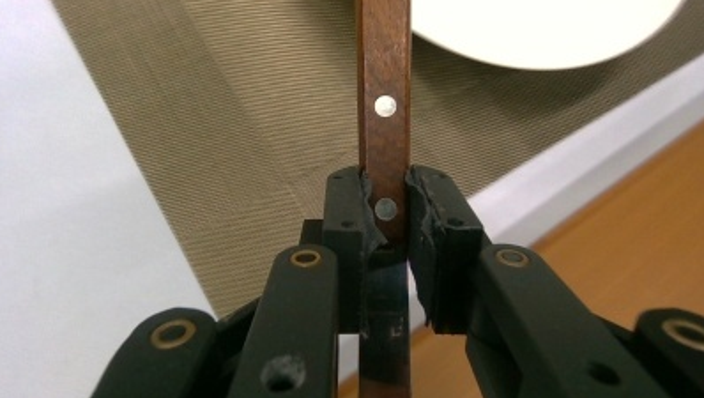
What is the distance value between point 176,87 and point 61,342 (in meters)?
0.12

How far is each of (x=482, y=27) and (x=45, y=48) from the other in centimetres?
21.2

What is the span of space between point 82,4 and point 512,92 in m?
0.23

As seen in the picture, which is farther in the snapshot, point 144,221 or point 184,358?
point 144,221

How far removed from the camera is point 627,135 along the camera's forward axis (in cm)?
21.4

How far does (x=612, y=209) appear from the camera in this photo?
7.79 inches

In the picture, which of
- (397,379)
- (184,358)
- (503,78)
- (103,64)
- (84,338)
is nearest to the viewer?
(184,358)

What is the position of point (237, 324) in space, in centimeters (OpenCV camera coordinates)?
(-2.0, 2.2, 6.8)

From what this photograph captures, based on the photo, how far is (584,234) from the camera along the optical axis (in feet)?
0.63

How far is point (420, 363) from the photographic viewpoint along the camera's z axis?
0.559ft

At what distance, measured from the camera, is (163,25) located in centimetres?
19.4

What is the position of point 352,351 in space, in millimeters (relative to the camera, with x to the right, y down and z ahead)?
(0, 63, 161)

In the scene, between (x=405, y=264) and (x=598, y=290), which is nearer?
(x=405, y=264)

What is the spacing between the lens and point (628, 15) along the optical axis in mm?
192

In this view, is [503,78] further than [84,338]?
Yes

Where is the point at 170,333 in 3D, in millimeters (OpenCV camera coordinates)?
(-28, 21, 60)

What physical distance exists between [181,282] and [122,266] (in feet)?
0.09

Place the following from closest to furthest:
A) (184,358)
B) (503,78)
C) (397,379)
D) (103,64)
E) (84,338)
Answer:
(184,358) < (397,379) < (84,338) < (103,64) < (503,78)

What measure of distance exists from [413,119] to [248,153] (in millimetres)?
85

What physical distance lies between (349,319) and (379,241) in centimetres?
2.2

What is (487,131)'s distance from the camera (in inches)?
8.02

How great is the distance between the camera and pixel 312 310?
59 millimetres

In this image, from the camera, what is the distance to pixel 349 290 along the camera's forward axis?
77 millimetres
